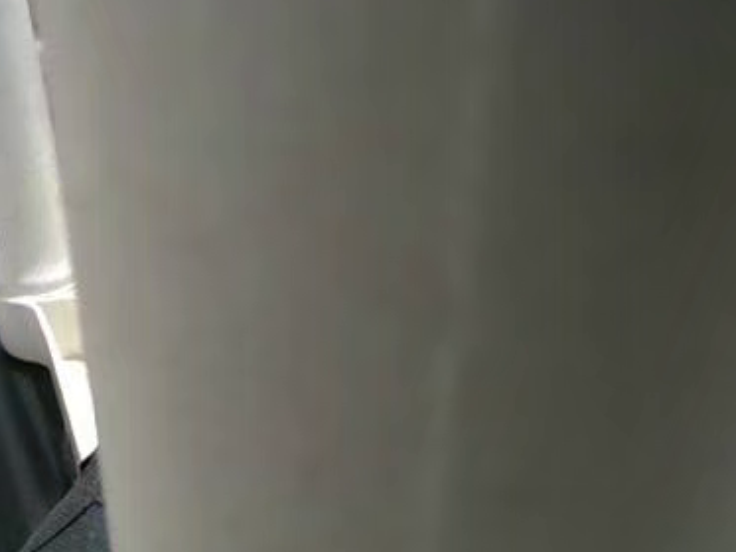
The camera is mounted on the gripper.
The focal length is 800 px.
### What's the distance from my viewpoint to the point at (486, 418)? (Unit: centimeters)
Approx. 4.8 centimeters.

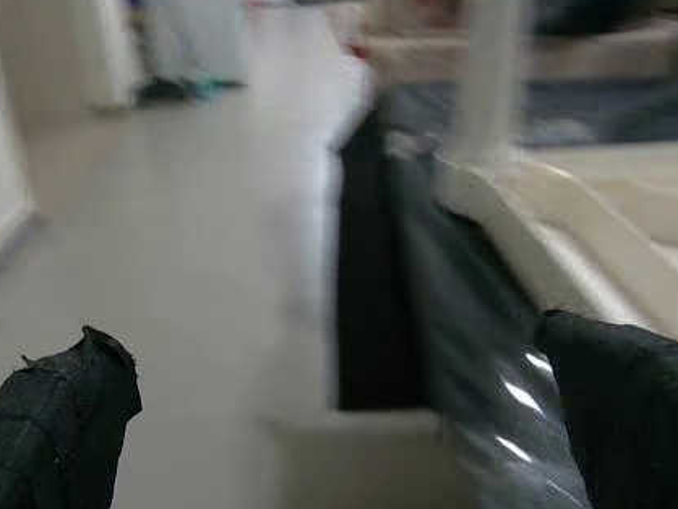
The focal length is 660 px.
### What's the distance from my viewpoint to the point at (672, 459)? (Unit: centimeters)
Approx. 7.3 centimeters.

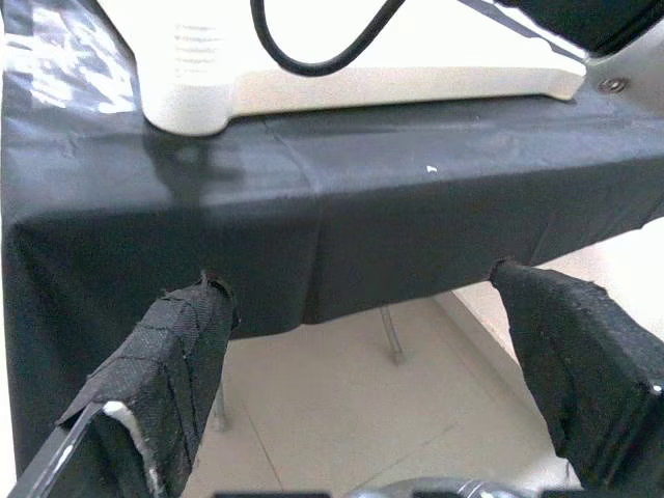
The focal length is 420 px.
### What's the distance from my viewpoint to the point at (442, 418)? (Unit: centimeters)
Approx. 89.3 centimeters.

